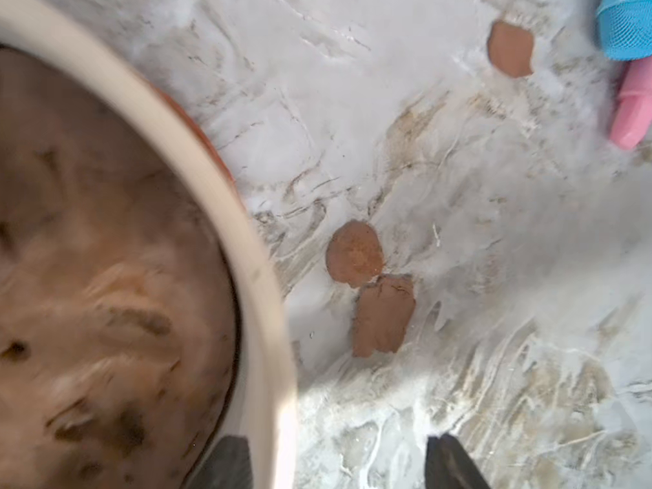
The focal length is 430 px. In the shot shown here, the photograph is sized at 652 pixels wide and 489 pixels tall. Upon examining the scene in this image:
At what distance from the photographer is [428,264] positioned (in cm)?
31.4

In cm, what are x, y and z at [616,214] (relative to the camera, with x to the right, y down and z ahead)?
(25.0, -2.5, 36.3)

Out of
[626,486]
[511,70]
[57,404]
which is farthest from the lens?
[626,486]

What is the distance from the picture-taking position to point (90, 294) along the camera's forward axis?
0.144m

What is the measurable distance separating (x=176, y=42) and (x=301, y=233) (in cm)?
12.7

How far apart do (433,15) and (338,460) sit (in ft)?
0.973

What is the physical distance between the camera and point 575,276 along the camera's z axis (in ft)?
1.176

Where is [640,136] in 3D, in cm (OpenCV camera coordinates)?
(24.8, -8.0, 32.8)

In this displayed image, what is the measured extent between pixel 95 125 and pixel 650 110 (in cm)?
37.8

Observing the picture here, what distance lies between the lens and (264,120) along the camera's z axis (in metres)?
0.263

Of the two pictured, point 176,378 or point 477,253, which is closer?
point 176,378

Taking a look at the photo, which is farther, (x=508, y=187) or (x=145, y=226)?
(x=508, y=187)

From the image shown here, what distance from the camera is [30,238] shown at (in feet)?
0.452

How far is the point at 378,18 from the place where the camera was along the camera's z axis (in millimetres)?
273

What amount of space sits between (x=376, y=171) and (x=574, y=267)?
19.7cm

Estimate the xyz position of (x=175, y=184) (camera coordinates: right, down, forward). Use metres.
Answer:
(-0.052, -0.020, 0.151)

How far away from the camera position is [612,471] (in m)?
0.410

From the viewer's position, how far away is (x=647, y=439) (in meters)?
0.418

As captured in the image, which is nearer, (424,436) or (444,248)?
(444,248)

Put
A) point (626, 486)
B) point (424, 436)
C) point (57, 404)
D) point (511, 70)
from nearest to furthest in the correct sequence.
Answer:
point (57, 404), point (511, 70), point (424, 436), point (626, 486)

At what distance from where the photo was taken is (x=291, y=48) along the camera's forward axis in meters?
0.260

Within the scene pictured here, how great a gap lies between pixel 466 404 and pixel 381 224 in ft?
0.510

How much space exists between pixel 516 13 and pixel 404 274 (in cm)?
19.8
